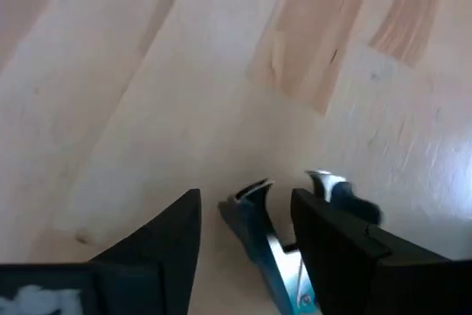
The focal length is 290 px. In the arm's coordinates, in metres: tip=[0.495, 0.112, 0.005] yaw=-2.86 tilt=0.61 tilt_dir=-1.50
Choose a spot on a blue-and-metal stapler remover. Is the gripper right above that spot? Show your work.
Blue-and-metal stapler remover: at (274, 249)
Where the gripper would land: (252, 204)
Gap right in the picture ≈ 0.008 m
Gap up in the picture ≈ -0.017 m
Picture right, in the arm's axes = (cos(yaw), sin(yaw)) = (cos(-2.86), sin(-2.86)) = (-0.961, -0.278)
Picture up, in the arm's axes = (-sin(yaw), cos(yaw)) = (0.278, -0.961)
Move = gap right * picture right + gap up * picture up = 0.008 * (-0.961, -0.278) + (-0.017) * (0.278, -0.961) = (-0.012, 0.014) m
Target = tip + move = (0.495, 0.112) + (-0.012, 0.014) = (0.483, 0.126) m
Distance to move = sqrt((-0.012)^2 + 0.014^2) = 0.018 m
Lined up (within 0.02 m)? 0.018 < 0.02, so yes
